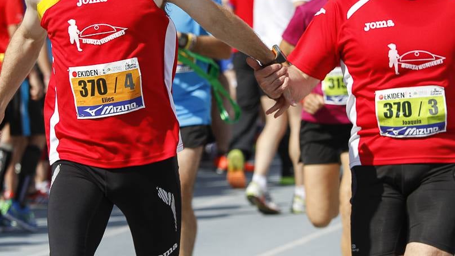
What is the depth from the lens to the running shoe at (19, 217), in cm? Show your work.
Edge pixels: (4, 213), (37, 228)
Physical span across the view ≈ 28.4 cm
Apparent span = √((37 - 4)² + (228 - 213)²) = 36 px
Focal length ≈ 2160 px
Depth = focal length × physical span / apparent span = 2160 × 28.4 / 36 = 1704.0 cm
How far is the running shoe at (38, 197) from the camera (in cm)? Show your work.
Edge pixels: (29, 197), (47, 197)
Physical span across the view ≈ 16.5 cm
Apparent span = 47 - 29 = 18 px
Depth = focal length × physical span / apparent span = 2160 × 16.5 / 18 = 1980.0 cm
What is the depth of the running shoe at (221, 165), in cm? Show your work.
Edge pixels: (220, 155), (222, 173)
Physical span across the view ≈ 18.4 cm
Apparent span = √((222 - 220)² + (173 - 155)²) = 18 px
Depth = focal length × physical span / apparent span = 2160 × 18.4 / 18 = 2208.0 cm
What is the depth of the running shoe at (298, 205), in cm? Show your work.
Edge pixels: (297, 194), (297, 214)
Physical span across the view ≈ 16.5 cm
Apparent span = 214 - 194 = 20 px
Depth = focal length × physical span / apparent span = 2160 × 16.5 / 20 = 1782.0 cm
